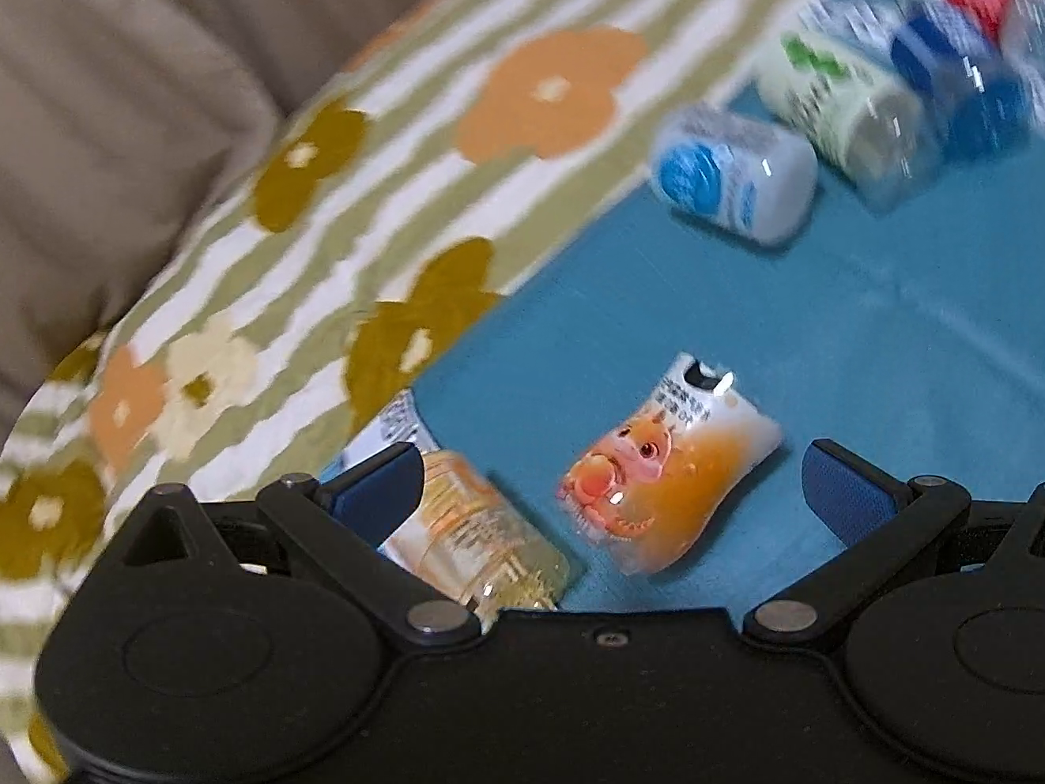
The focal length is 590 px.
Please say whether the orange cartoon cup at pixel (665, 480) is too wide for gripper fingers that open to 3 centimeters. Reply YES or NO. YES
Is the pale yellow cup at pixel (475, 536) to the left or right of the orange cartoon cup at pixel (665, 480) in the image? left
